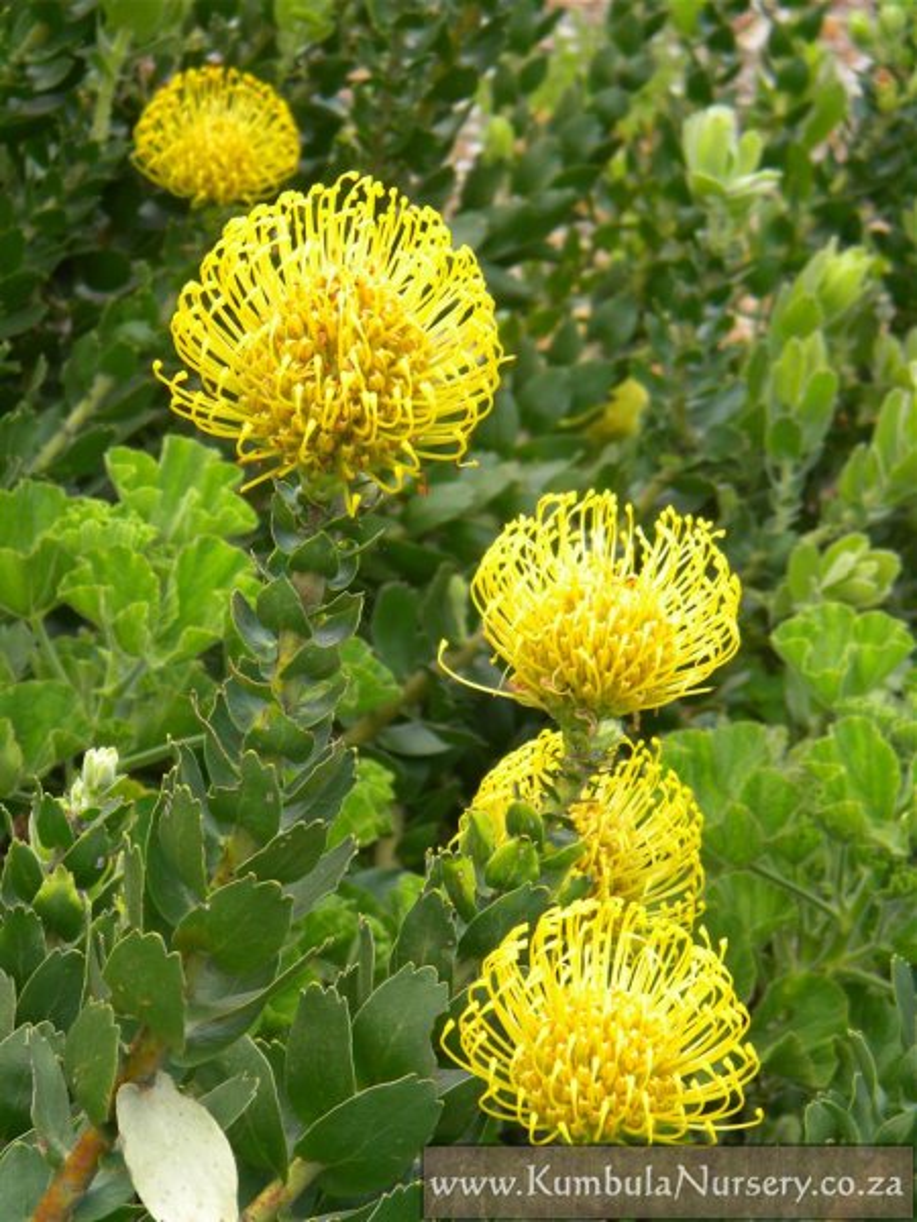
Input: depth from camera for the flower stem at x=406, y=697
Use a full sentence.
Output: Looking through the camera, the flower stem at x=406, y=697 is about 1.099 metres away.
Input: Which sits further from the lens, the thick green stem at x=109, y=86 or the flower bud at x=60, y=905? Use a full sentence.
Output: Looking at the flower bud at x=60, y=905 and the thick green stem at x=109, y=86, the one further back is the thick green stem.
